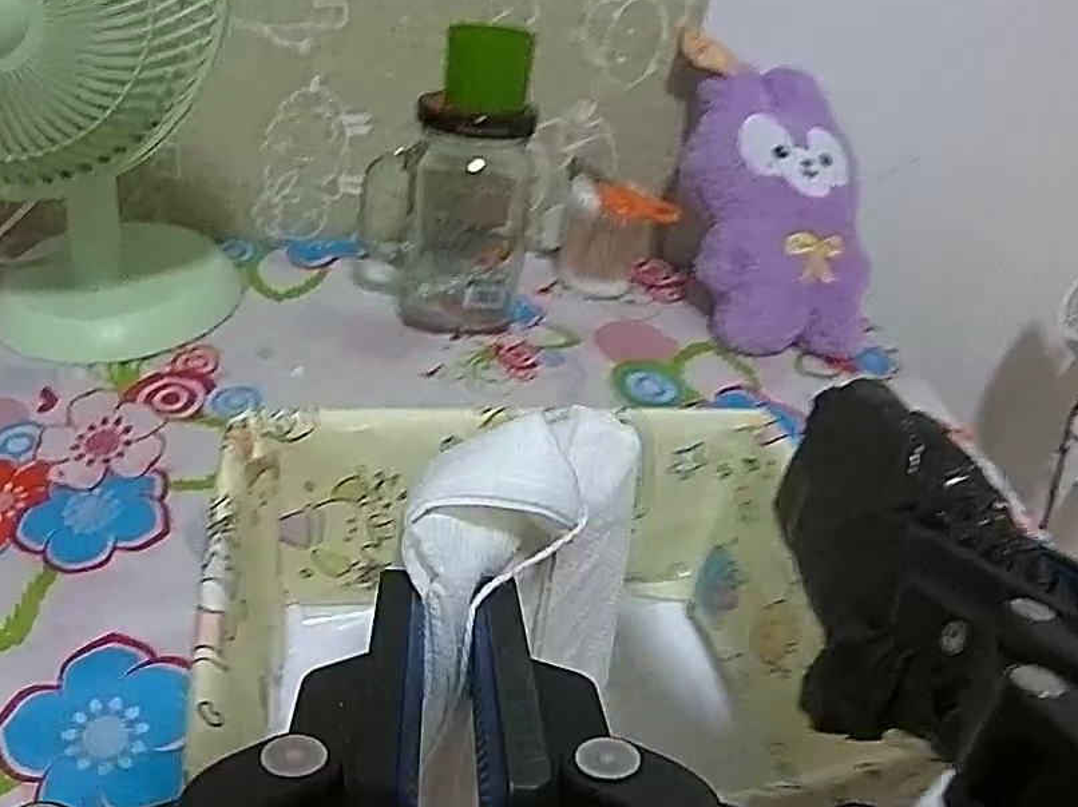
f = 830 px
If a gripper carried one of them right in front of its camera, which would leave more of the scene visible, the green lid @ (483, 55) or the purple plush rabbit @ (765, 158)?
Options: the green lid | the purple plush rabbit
the green lid
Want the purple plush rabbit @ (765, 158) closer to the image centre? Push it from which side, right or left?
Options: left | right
right
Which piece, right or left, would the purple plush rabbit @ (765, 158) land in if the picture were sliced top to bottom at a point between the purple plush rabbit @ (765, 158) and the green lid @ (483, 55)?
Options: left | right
right
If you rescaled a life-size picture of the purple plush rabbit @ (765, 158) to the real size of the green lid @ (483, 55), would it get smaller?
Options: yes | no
yes
